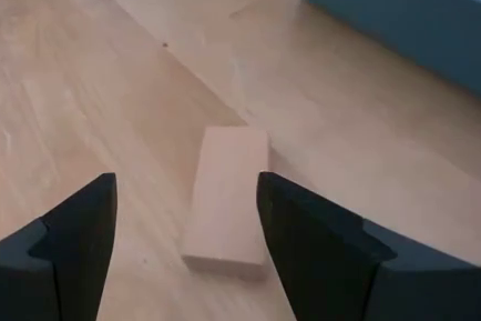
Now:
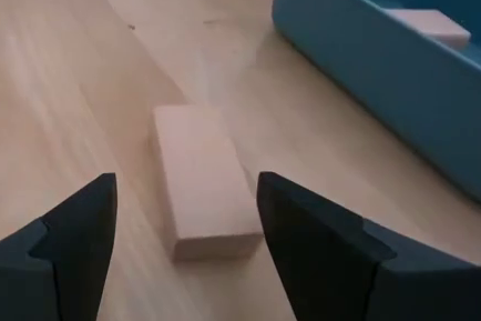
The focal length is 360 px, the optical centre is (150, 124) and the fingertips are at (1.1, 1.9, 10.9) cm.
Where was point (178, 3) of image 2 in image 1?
[205, 0]
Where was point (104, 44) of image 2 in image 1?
[144, 72]
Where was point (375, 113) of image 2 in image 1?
[426, 70]
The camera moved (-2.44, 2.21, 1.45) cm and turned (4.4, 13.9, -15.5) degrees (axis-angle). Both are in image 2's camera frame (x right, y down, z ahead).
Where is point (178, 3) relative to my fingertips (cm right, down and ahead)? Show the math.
Same point in image 1: (205, 0)
Lens distortion: small
Without the rotation = (205, 0) rotated by (-4.4, -13.9, 15.5) degrees = (144, 39)
Shift in y = 39 − 3 = 36 px
Pixels from centre = 39 − 124 = -85 px
Depth = (focal length × move down − pixels from centre × move ahead) / shift = (360 × 2.21 − (-85) × 1.45) / 36 = (795.6 − (-123.25)) / 36 = 918.85 / 36 = 25.5 cm
Right of the camera = (x − centre x) × depth / focal length = (178 − 150) × 25.5 / 360 = 2.0 cm
Down from the camera = (y − centre y) × depth / focal length = (3 − 124) × 25.5 / 360 = -8.6 cm
From the fingertips = (right, down, depth) − fingertips = (2.0, -8.6, 25.5) − (1.1, 1.9, 10.9) = (0.9, -10.5, 14.6) cm
Would the fingertips close on that exact spot? no
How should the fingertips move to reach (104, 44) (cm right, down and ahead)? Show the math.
Same point in image 1: (144, 72)
Lens distortion: small
Without the rotation = (144, 72) rotated by (-4.4, -13.9, 15.5) degrees = (67, 87)
Shift in y = 87 − 44 = 43 px
Pixels from centre = 87 − 124 = -37 px
Depth = (focal length × move down − pixels from centre × move ahead) / shift = (360 × 2.21 − (-37) × 1.45) / 43 = (795.6 − (-53.65)) / 43 = 849.25 / 43 = 19.8 cm
Right of the camera = (x − centre x) × depth / focal length = (104 − 150) × 19.8 / 360 = -2.5 cm
Down from the camera = (y − centre y) × depth / focal length = (44 − 124) × 19.8 / 360 = -4.4 cm
From the fingertips = (right, down, depth) − fingertips = (-2.5, -4.4, 19.8) − (1.1, 1.9, 10.9) = (-3.6, -6.3, 8.9) cm
Would the fingertips close on that exact spot? no
